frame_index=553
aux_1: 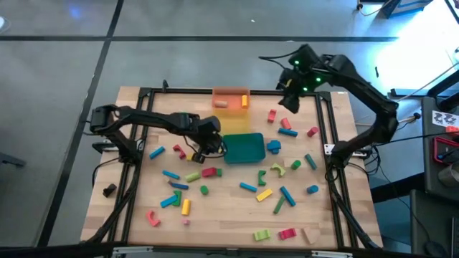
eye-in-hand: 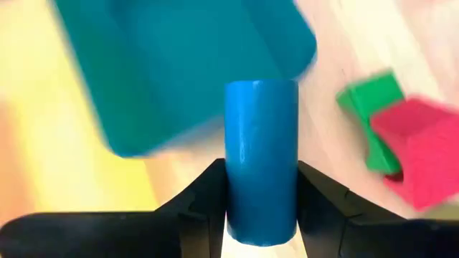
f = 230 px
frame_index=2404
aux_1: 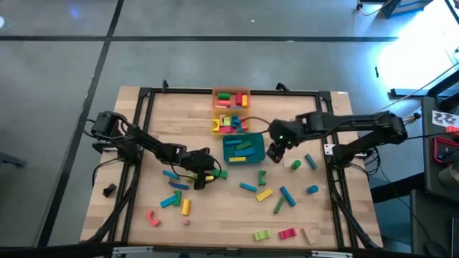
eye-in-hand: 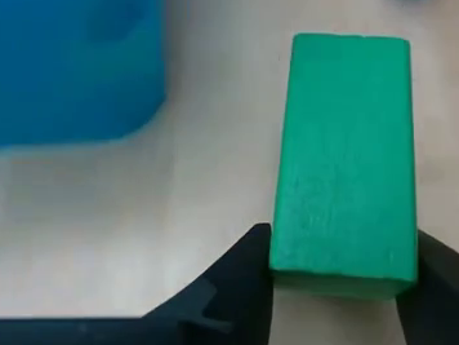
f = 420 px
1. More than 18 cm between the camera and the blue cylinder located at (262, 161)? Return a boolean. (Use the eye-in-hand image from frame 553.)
False
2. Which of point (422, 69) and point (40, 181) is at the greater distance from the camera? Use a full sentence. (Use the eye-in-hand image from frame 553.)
As for point (422, 69) and point (40, 181), the farther away is point (40, 181).
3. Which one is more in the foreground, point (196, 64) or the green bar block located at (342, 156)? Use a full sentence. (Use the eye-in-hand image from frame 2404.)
When point (196, 64) and the green bar block located at (342, 156) are compared by distance to the camera, the closer is the green bar block located at (342, 156).
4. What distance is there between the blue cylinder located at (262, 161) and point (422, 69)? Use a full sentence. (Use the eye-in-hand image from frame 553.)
Between the blue cylinder located at (262, 161) and point (422, 69), the distance is 17.8 cm.
